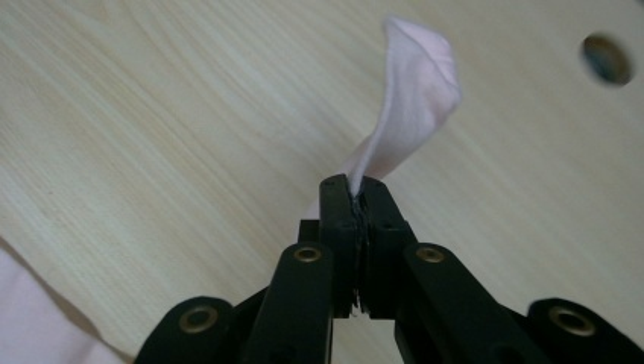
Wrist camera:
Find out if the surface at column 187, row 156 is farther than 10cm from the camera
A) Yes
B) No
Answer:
A
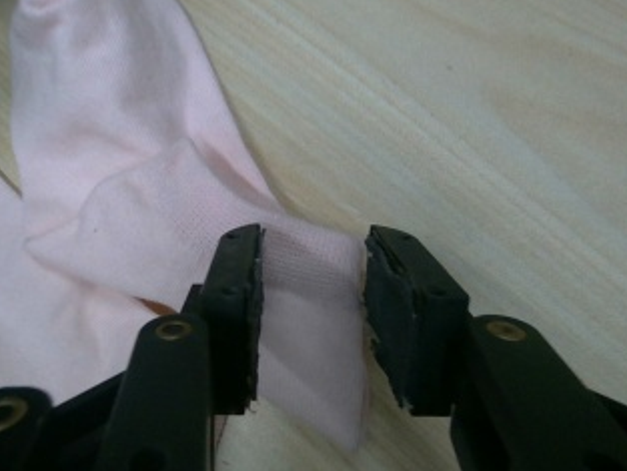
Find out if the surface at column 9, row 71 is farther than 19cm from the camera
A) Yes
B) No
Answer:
B
